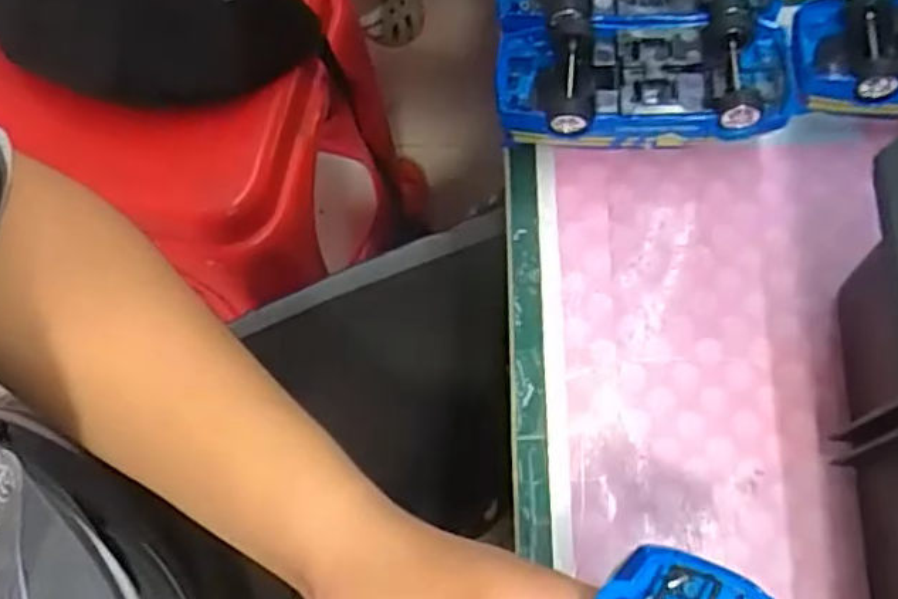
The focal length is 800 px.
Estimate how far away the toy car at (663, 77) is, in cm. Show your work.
Endpoints: (496, 92), (791, 81)
True span ≈ 14.0 cm
Span in the image = √((791 - 496)² + (92 - 81)²) = 295 px
Depth = focal length · true span / span in the image = 800 · 14.0 / 295 = 38.0 cm
